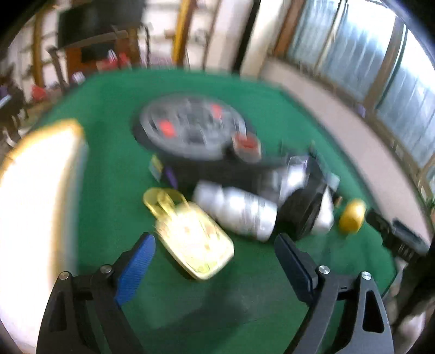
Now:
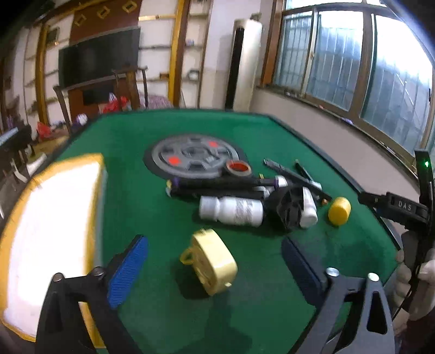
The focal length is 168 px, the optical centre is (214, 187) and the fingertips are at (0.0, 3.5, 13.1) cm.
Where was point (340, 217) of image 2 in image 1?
[352, 224]
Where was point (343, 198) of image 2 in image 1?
[357, 201]
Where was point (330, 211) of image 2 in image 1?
[342, 215]
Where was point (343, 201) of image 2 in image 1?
[357, 205]
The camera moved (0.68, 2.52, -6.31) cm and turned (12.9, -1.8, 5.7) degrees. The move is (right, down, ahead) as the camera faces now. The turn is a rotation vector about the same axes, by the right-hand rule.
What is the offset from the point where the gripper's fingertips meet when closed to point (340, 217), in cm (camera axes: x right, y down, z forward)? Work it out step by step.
Same point in image 1: (352, 224)
Lens distortion: too large to triangulate
Depth ≈ 23.1 cm
Right of the camera ≈ 22.0 cm
Down from the camera ≈ 5.1 cm
From the fingertips = (right, down, depth) − fingertips = (22.0, 5.1, 23.1) − (0.0, 3.5, 13.1) = (22.0, 1.6, 10.0) cm
Would the fingertips close on that exact spot? no
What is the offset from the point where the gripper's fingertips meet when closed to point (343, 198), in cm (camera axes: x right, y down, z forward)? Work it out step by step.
Same point in image 1: (357, 201)
Lens distortion: too large to triangulate
Depth ≈ 24.3 cm
Right of the camera ≈ 23.7 cm
Down from the camera ≈ 2.0 cm
From the fingertips = (right, down, depth) − fingertips = (23.7, 2.0, 24.3) − (0.0, 3.5, 13.1) = (23.7, -1.5, 11.2) cm
Would the fingertips close on that exact spot? no
